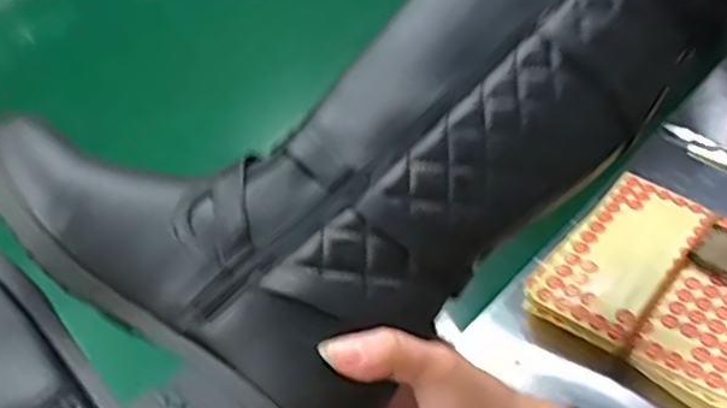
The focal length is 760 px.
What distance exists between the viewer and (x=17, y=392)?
1.126ft

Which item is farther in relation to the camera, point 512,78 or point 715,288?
point 715,288

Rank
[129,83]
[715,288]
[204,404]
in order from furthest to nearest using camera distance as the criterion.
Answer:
[129,83], [715,288], [204,404]

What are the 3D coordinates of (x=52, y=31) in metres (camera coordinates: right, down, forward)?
(-0.484, -0.272, 1.248)

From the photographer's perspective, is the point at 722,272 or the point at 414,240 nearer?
the point at 414,240

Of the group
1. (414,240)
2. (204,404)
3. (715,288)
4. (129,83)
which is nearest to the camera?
(204,404)

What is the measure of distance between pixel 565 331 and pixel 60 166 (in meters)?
0.350

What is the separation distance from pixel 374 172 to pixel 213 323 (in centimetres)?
10.7

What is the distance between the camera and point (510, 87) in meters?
0.416

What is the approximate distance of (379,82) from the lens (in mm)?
408

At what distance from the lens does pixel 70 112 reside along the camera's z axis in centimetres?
127.8

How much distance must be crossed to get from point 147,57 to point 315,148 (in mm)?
1027

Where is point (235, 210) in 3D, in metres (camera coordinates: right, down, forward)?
(-0.060, 0.003, 0.372)

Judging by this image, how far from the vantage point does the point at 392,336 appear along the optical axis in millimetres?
353

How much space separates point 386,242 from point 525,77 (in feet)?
0.411

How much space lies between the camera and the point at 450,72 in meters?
0.410

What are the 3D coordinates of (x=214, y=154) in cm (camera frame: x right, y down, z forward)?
(-26.1, -9.0, 139.6)

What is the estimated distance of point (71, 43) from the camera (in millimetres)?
1274

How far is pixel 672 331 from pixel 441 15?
281mm

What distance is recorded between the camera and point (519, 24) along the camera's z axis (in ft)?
1.410

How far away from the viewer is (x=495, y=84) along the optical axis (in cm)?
41.4

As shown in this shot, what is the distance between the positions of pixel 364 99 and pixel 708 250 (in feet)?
1.049

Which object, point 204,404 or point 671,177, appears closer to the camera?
point 204,404
